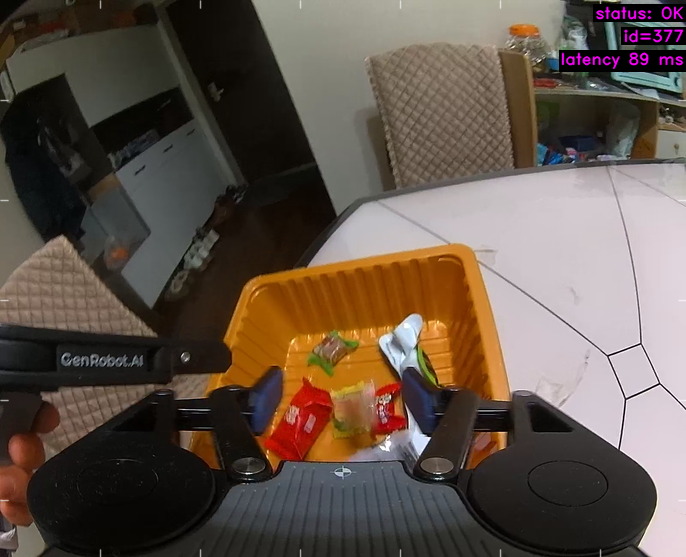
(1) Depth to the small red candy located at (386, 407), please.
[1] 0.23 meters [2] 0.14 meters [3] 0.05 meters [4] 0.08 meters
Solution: [1]
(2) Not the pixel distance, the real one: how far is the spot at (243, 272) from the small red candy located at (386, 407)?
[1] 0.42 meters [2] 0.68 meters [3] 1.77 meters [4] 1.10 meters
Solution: [3]
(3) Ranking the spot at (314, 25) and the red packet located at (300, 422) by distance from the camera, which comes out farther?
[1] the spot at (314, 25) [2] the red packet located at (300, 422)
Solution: [1]
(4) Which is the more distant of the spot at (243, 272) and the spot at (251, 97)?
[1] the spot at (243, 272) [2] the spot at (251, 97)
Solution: [2]
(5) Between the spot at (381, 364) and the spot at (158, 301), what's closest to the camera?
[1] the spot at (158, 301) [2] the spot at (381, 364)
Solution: [2]
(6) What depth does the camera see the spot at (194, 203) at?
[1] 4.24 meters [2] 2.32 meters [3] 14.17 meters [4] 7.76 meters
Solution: [2]
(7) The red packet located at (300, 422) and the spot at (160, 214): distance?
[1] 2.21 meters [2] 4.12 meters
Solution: [1]
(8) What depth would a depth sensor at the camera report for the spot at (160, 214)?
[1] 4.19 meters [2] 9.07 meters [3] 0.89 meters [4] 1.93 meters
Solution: [4]
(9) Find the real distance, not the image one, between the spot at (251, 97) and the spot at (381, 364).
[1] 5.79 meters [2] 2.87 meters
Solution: [2]
